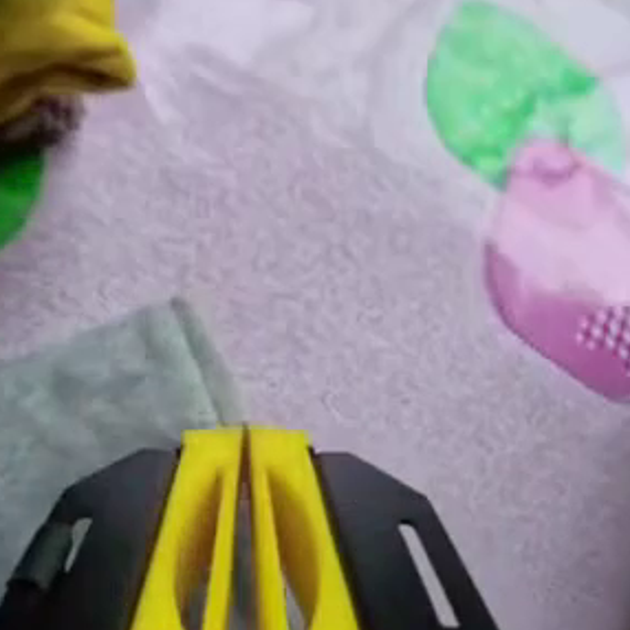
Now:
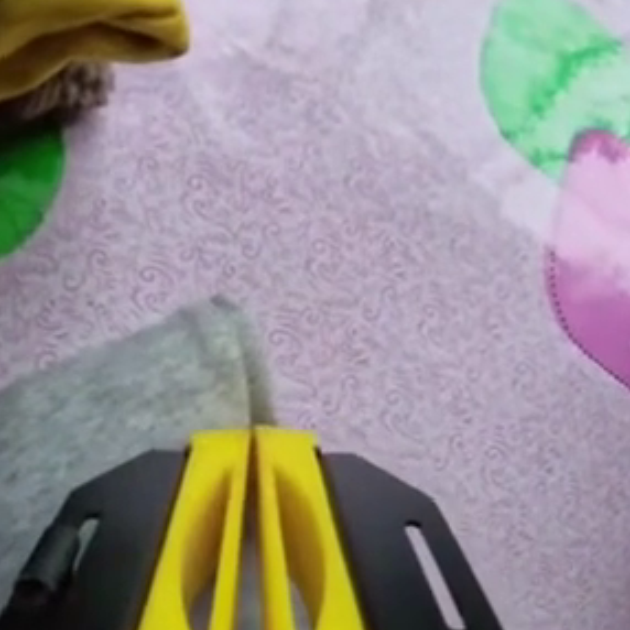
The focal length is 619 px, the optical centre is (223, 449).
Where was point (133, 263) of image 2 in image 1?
[100, 261]
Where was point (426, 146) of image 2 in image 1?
[369, 157]
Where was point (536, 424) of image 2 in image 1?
[475, 407]
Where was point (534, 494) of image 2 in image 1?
[473, 472]
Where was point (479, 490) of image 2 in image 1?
[416, 465]
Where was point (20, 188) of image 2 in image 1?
[5, 198]
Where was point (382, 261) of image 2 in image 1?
[324, 259]
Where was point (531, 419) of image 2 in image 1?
[470, 403]
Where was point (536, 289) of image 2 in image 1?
[474, 284]
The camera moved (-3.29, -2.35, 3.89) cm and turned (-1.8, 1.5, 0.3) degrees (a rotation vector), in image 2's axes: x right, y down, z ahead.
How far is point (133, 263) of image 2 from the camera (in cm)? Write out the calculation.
Same point in image 1: (100, 261)
Lens distortion: too large to triangulate
Estimated depth ≈ 27.0 cm
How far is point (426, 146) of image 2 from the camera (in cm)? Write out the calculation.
Same point in image 1: (369, 157)
Lens distortion: too large to triangulate
Estimated depth ≈ 30.9 cm
